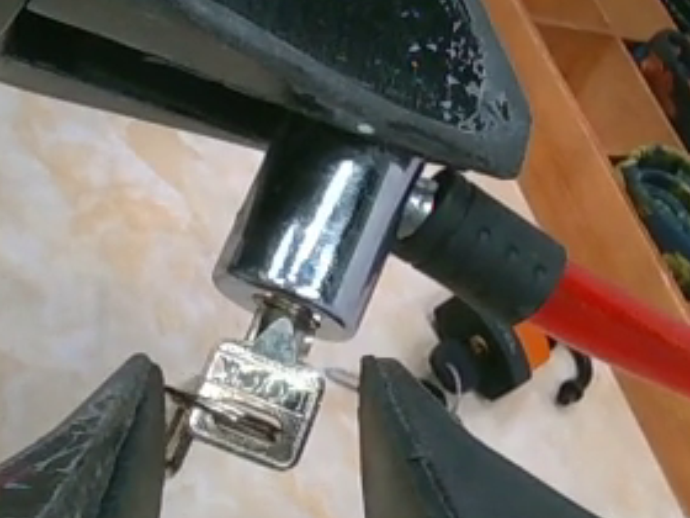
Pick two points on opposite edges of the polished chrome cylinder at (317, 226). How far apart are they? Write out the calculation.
Actual size ≈ 2.3 cm
Opposite edges: (250, 198), (386, 255)
Size in pixels = sqrt((386 - 250)^2 + (255 - 198)^2) = 147 px
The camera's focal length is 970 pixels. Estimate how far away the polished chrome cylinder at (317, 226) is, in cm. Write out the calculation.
Depth = focal length * actual size / size in pixels = 970 * 2.3 / 147 = 15.2 cm
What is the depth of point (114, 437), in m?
0.109
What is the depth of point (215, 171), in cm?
38.4
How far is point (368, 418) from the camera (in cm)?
13.6
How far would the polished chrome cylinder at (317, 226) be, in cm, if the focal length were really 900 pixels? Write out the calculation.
Depth = focal length * actual size / size in pixels = 900 * 2.3 / 147 = 14.1 cm
